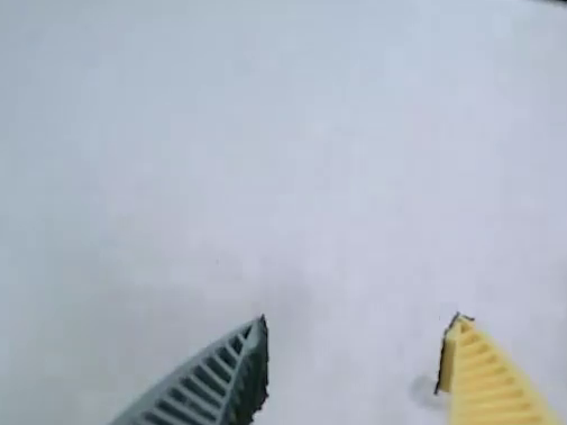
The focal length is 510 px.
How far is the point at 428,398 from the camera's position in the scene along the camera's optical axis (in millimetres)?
206

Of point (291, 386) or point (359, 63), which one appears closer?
point (291, 386)

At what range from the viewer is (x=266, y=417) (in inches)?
7.93

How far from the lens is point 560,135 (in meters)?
0.306

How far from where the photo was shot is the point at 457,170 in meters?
0.288

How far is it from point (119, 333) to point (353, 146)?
0.164 meters

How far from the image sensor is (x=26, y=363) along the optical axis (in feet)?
0.705

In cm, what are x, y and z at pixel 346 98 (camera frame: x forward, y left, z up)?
(32.8, -4.0, 7.3)

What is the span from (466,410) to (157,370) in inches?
5.93

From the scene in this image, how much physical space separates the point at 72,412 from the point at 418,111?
250 mm

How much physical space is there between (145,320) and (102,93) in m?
0.167

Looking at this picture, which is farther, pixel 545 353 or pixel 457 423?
pixel 545 353

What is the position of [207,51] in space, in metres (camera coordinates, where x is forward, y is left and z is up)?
(0.359, 0.053, 0.112)

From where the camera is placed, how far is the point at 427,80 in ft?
1.115

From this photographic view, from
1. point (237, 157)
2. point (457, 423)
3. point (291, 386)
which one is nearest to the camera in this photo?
point (457, 423)

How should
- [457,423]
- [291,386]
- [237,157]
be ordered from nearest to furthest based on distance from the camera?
1. [457,423]
2. [291,386]
3. [237,157]

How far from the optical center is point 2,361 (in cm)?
21.5

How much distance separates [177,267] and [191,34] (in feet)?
0.654

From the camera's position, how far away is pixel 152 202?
27.2 centimetres

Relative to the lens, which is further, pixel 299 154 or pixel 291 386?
pixel 299 154

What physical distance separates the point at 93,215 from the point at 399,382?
17.2 centimetres

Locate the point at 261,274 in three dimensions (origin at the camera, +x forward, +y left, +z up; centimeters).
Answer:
(24.3, 1.1, -3.0)

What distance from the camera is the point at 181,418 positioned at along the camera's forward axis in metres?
0.092
